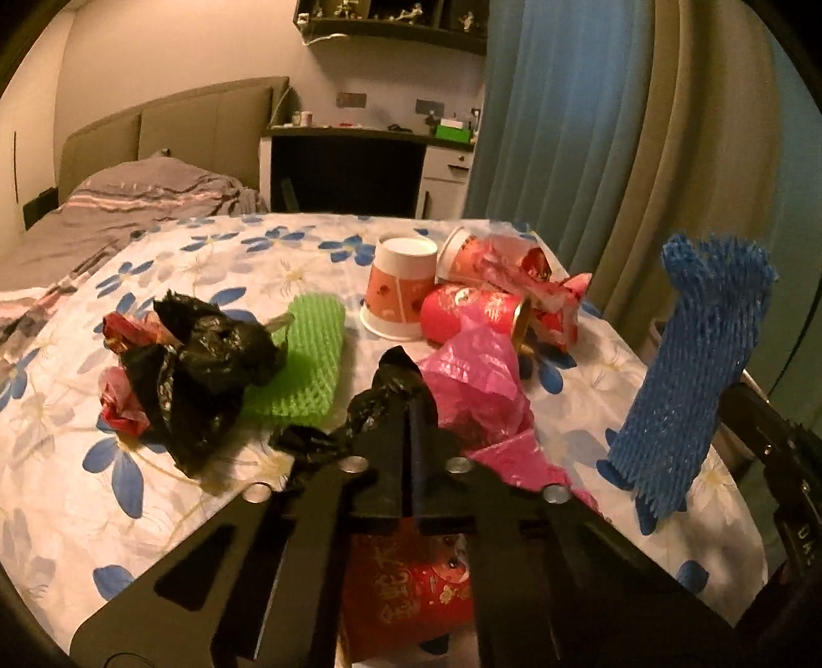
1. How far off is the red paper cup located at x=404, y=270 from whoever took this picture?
Approx. 10.0 in.
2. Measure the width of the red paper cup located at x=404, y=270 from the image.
Approx. 2.1 in.
